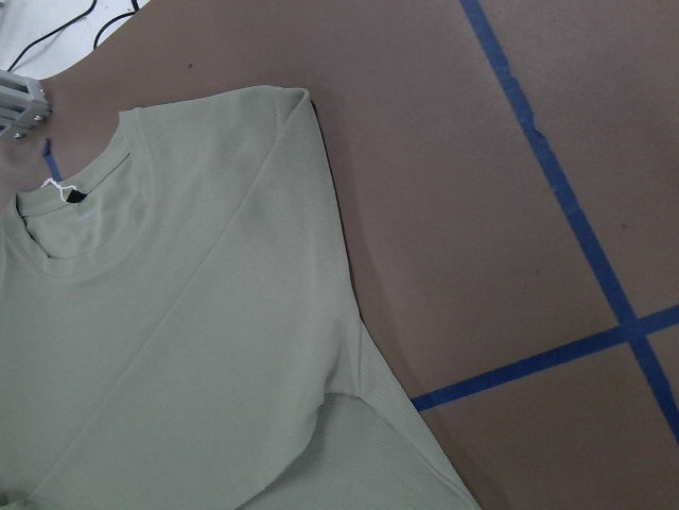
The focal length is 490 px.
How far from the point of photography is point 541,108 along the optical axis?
0.306 metres

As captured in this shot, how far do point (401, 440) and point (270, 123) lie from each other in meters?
0.253

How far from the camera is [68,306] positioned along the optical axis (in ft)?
1.559

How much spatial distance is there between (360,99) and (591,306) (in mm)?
207

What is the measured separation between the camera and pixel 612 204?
0.951 feet

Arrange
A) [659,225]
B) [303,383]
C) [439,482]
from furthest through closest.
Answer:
[303,383]
[439,482]
[659,225]

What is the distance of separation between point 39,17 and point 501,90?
0.647 m

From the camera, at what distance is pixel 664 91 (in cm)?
28.0

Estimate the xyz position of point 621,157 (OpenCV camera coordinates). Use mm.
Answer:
(165, -56, 288)

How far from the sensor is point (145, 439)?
0.430 m

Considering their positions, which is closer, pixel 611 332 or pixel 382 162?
pixel 611 332

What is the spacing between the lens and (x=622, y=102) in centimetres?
28.8

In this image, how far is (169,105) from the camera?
426mm

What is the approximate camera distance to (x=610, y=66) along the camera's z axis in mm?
291

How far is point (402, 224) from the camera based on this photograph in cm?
34.1

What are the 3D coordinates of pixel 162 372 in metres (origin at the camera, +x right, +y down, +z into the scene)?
(-0.154, 0.103, 0.423)

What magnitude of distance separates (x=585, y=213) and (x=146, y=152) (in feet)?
1.164

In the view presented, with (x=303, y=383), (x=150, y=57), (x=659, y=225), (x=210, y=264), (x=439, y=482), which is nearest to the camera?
(x=659, y=225)

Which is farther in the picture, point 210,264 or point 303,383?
point 210,264

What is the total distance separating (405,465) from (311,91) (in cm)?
27.8

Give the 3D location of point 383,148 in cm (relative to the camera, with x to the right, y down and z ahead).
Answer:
(3.0, -7.5, 34.8)

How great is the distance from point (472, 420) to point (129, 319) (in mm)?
305

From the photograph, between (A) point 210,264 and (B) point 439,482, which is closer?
(B) point 439,482
